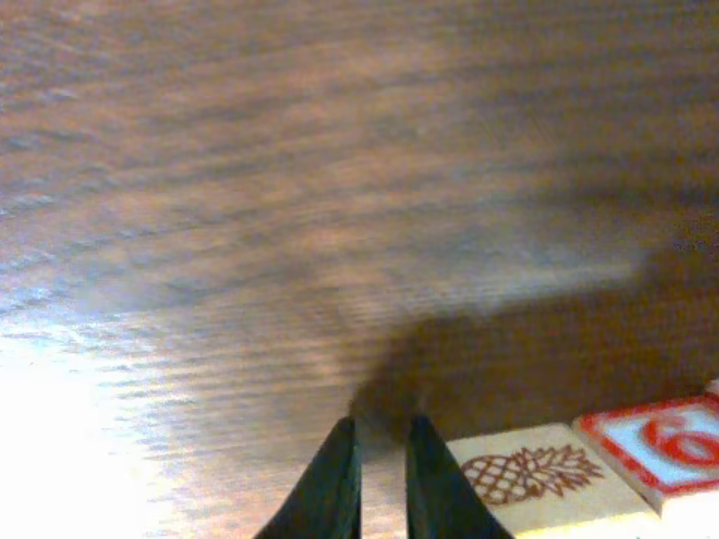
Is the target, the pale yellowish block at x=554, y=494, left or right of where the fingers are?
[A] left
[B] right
[B] right
